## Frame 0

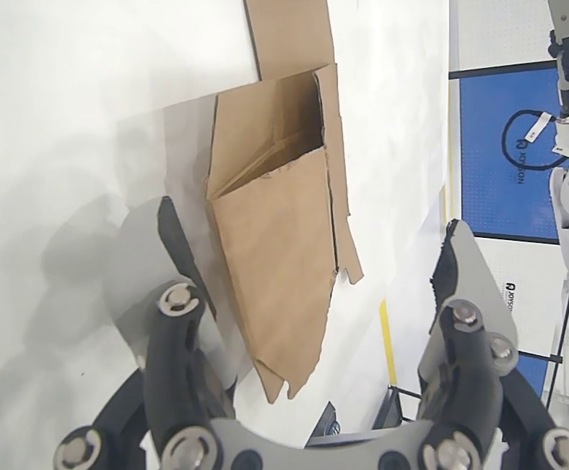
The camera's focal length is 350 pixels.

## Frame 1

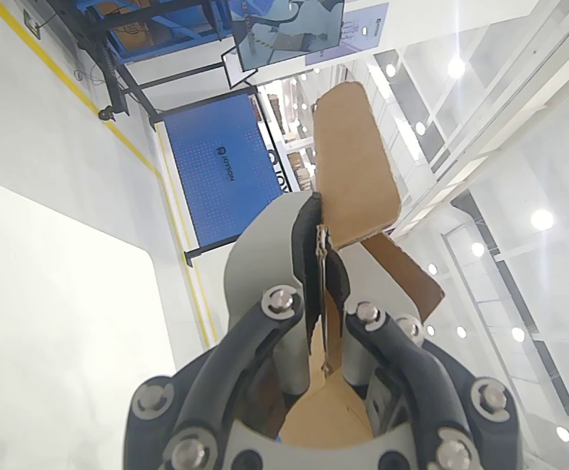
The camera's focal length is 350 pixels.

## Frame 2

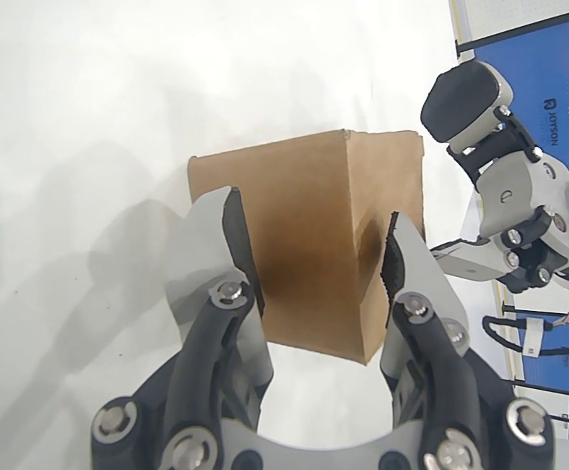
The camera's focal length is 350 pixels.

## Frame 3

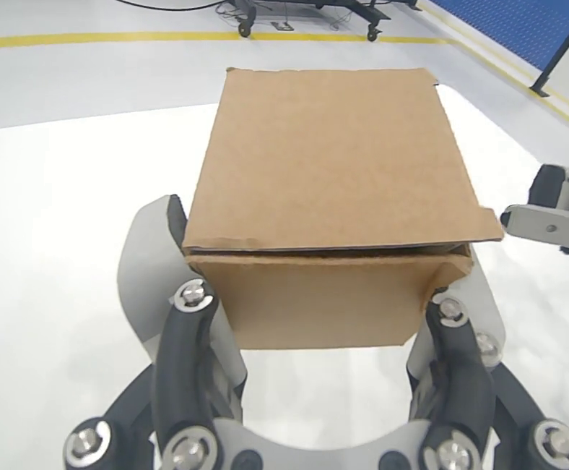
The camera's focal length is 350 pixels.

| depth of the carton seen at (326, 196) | 3.8 inches |
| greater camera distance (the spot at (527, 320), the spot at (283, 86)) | the spot at (527, 320) |
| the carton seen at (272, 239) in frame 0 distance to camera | 6.3 inches |
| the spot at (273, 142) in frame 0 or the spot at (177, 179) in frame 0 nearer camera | the spot at (177, 179) in frame 0 |
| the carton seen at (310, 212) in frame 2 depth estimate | 4.7 inches |
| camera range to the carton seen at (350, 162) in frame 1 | 4.8 inches |
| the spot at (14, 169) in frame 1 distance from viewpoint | 53.5 inches |
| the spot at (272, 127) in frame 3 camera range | 4.5 inches |
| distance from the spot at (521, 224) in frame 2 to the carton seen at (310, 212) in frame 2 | 5.1 inches |
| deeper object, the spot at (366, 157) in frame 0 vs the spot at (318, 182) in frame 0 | the spot at (366, 157) in frame 0 |
